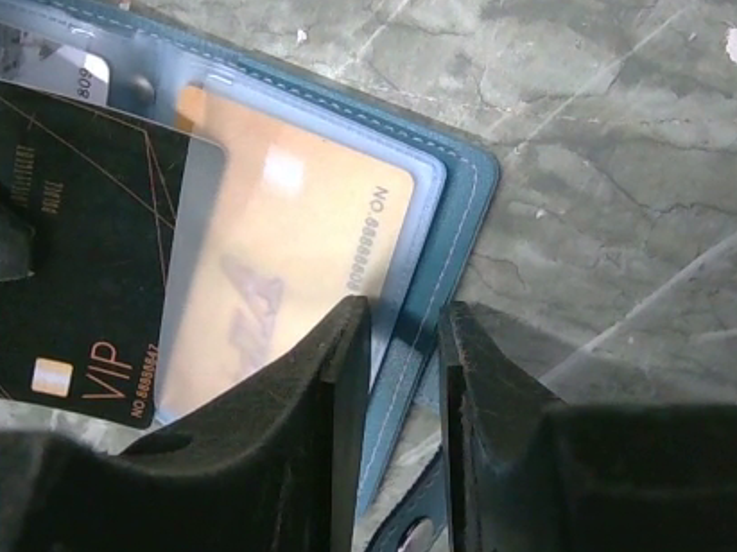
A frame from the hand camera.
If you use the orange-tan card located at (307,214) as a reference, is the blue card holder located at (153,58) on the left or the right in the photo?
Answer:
left
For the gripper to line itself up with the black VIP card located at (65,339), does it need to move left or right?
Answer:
left
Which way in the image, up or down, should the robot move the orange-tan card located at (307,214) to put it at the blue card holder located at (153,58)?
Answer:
up
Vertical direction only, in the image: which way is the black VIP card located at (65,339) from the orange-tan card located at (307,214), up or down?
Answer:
down
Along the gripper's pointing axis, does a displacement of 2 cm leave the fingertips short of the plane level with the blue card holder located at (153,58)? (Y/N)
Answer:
Y
